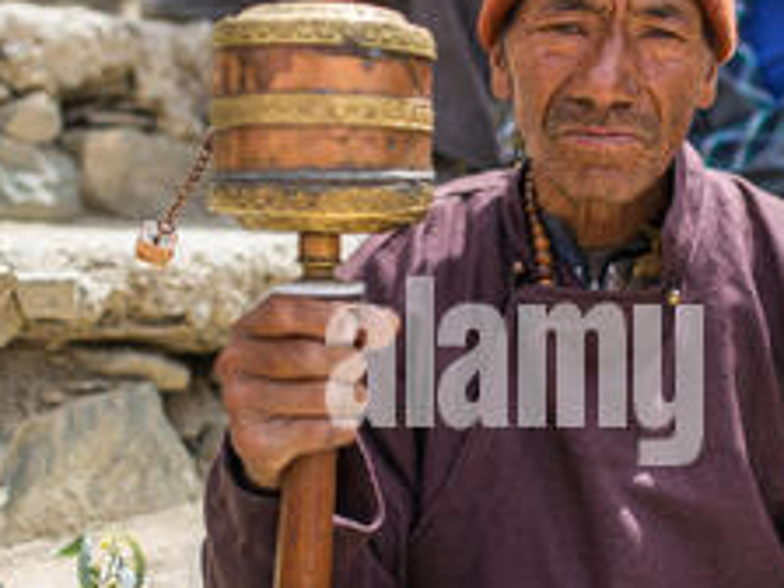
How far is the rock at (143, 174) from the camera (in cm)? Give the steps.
Edge pixels: (75, 157), (195, 157)
Actual size ~ 27.0 cm
Size in the image = 195 - 75 = 120 px
Focal length ~ 1440 px
Depth = focal length * actual size / size in the image = 1440 * 27.0 / 120 = 324.0 cm
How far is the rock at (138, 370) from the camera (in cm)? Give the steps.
Edge pixels: (72, 349), (191, 380)
Actual size ~ 23.1 cm
Size in the image = sqrt((191 - 72)**2 + (380 - 349)**2) = 123 px
Depth = focal length * actual size / size in the image = 1440 * 23.1 / 123 = 270.4 cm
